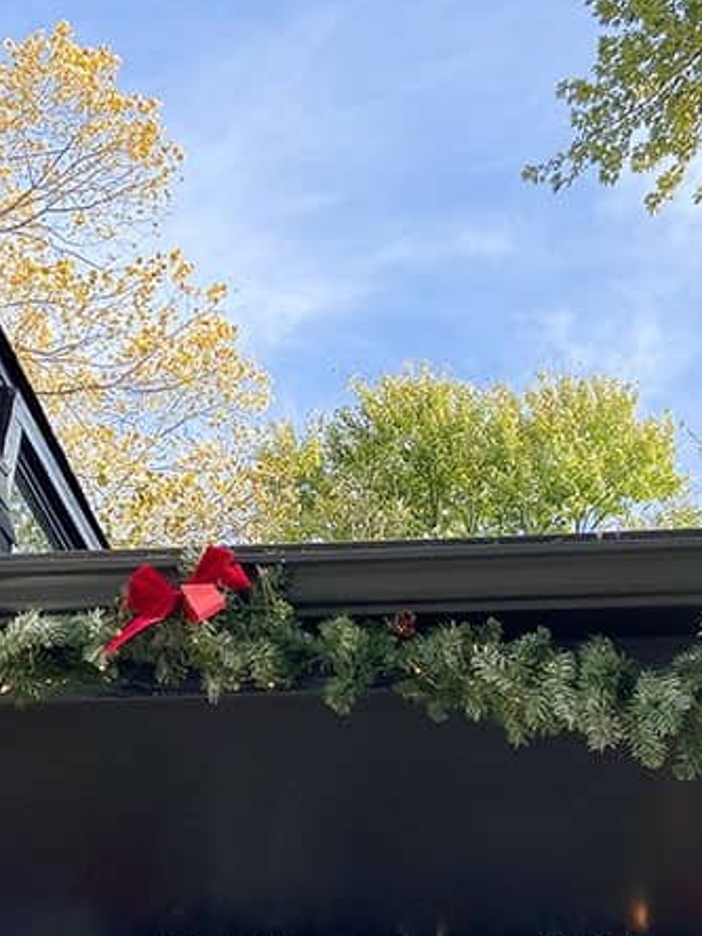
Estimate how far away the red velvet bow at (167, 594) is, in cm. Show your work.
Edge pixels: (109, 640), (250, 586)
Real size ≈ 22.6 cm
Apparent size = sqrt((250 - 109)^2 + (640 - 586)^2) = 151 px
Focal length ≈ 1400 px
Depth = focal length * real size / apparent size = 1400 * 22.6 / 151 = 209.5 cm
